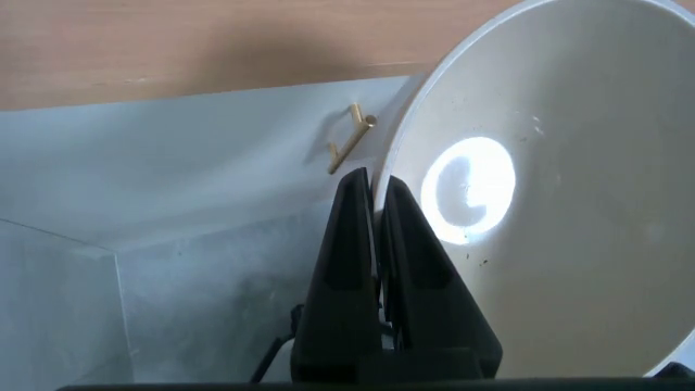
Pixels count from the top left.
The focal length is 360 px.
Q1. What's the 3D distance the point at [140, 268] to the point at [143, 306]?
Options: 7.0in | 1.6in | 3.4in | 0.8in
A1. 3.4in

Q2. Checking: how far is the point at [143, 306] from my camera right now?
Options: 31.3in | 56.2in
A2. 31.3in

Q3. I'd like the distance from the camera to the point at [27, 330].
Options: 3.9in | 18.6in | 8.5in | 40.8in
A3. 18.6in

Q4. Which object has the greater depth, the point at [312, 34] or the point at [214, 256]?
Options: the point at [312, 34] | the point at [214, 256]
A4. the point at [214, 256]

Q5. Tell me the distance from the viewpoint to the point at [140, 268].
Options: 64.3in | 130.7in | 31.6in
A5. 31.6in

